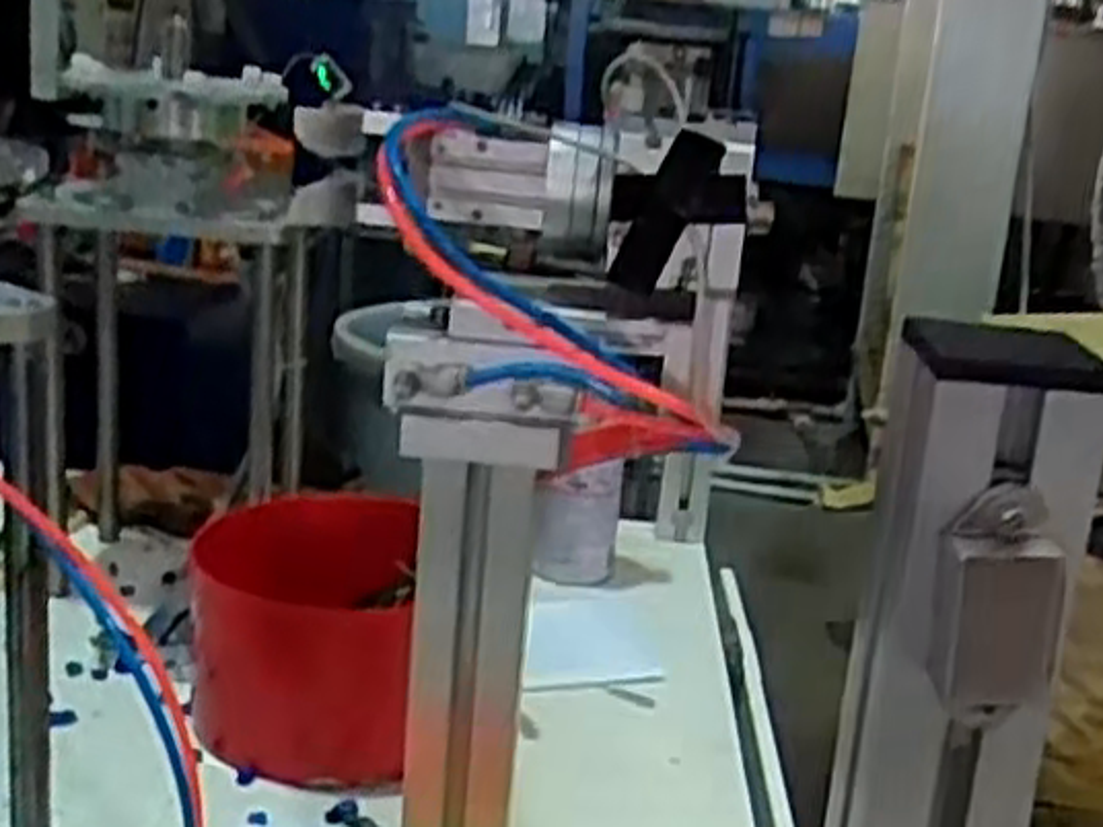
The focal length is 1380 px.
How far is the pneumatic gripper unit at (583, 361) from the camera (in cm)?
48.0
